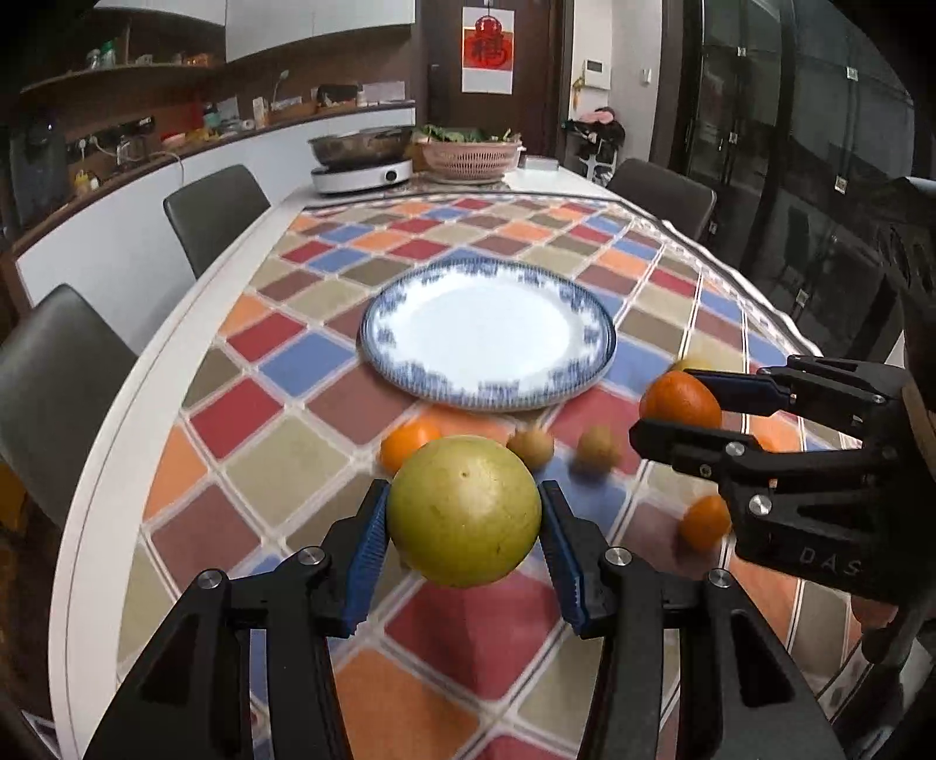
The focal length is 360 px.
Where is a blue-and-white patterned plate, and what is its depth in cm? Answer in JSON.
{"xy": [475, 334], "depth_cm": 30.1}
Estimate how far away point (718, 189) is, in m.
1.197
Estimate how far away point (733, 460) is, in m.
0.092
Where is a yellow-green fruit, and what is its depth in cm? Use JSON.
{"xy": [463, 502], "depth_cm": 9.0}
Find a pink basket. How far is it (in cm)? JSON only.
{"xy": [450, 159], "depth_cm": 66.3}
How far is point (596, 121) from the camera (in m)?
1.577
